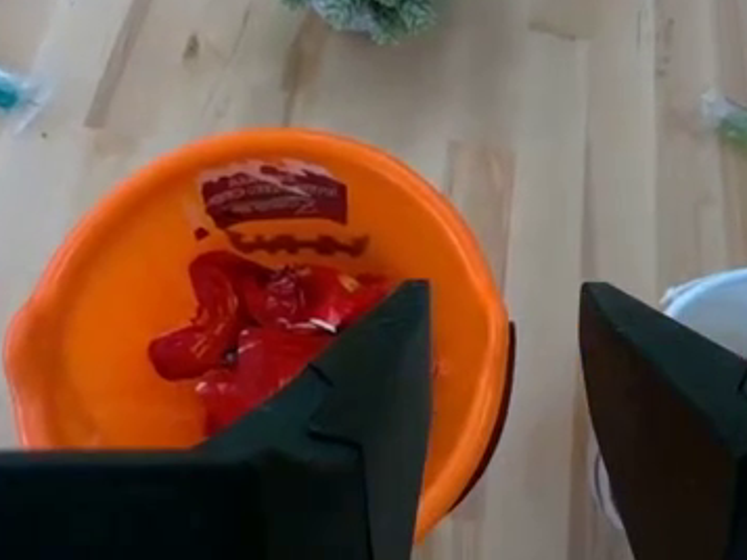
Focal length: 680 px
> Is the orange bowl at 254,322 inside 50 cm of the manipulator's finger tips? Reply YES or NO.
YES.
